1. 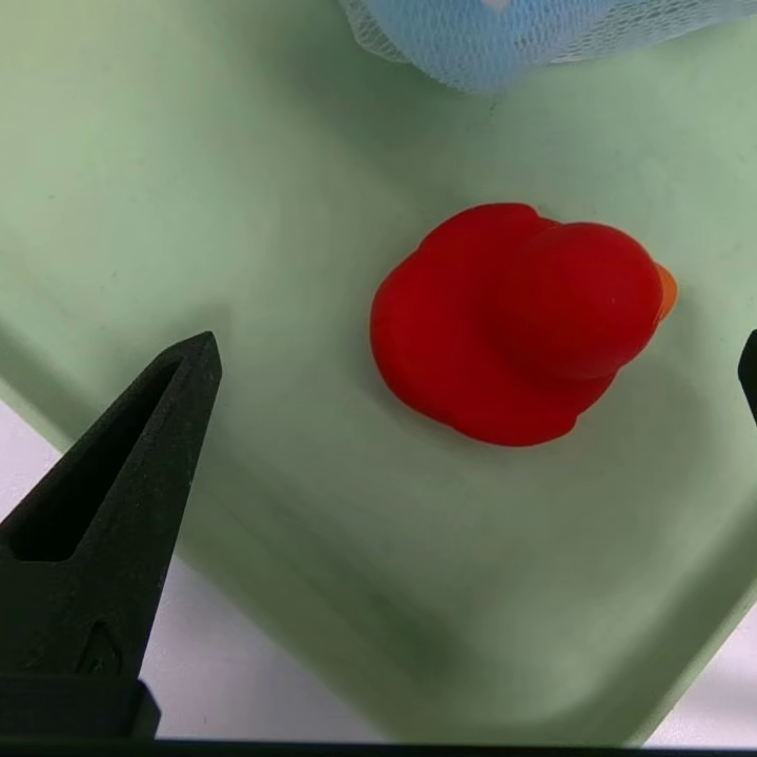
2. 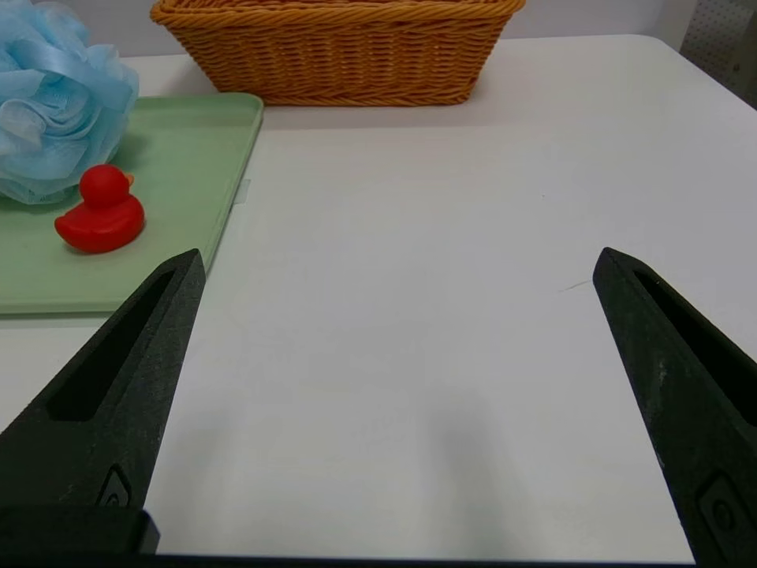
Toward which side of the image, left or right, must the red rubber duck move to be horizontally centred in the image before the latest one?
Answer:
left
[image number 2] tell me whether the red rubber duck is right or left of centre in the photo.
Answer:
left
